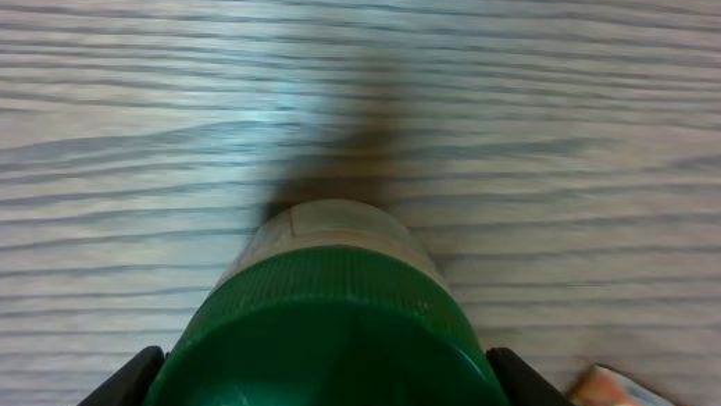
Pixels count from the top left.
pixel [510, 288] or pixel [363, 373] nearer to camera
Pixel [363, 373]

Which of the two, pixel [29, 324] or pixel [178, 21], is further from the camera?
Pixel [29, 324]

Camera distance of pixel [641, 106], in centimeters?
Roughly 14.6 cm

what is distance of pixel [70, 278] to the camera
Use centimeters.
Roughly 15.7 cm

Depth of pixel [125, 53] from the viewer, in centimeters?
Roughly 13.6 cm

